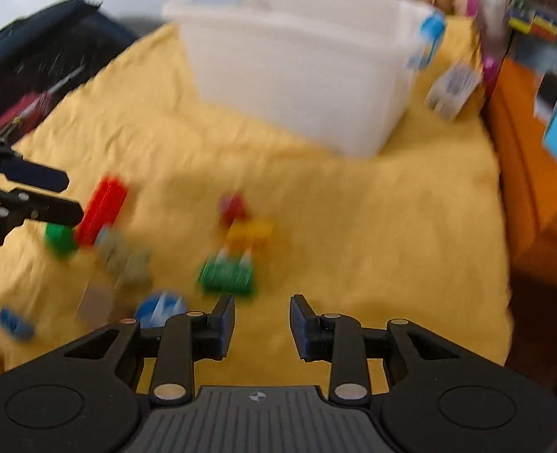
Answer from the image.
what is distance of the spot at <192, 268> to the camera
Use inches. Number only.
8.9

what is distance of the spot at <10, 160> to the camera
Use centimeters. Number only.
15.1

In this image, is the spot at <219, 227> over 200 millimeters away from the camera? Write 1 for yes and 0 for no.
1

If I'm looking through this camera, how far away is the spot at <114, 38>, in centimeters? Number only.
66.8

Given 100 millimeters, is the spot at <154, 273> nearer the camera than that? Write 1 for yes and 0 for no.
0

